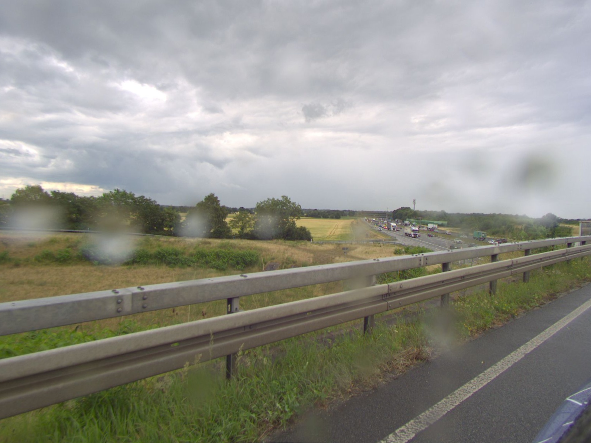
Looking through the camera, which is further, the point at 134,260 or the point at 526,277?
the point at 134,260

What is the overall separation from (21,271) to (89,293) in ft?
82.6

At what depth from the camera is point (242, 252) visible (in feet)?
259

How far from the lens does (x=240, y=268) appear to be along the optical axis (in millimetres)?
75796

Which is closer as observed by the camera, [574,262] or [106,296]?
[574,262]

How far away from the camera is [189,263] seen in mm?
77414

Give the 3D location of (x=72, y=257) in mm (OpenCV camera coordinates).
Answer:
(-47058, 7245, 75960)

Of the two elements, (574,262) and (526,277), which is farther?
(574,262)

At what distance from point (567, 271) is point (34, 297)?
57.8 metres

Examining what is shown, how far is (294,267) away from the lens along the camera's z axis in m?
72.5

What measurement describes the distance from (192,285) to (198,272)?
1152 centimetres

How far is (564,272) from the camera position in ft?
30.5

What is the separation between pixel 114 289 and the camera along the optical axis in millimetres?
54466

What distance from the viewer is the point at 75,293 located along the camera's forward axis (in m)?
51.2

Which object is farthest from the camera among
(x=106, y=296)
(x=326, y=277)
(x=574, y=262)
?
(x=326, y=277)

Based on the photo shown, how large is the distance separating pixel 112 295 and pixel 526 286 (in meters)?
53.8

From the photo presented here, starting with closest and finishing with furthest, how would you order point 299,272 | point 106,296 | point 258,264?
point 106,296
point 299,272
point 258,264

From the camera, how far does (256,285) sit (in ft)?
204

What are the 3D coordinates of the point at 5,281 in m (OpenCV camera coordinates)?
(-45.90, 9.16, 56.67)

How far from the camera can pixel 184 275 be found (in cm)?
6818

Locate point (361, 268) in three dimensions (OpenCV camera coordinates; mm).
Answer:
(10921, 7543, 62044)

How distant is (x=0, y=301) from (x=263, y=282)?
3727cm

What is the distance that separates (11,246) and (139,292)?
41727mm
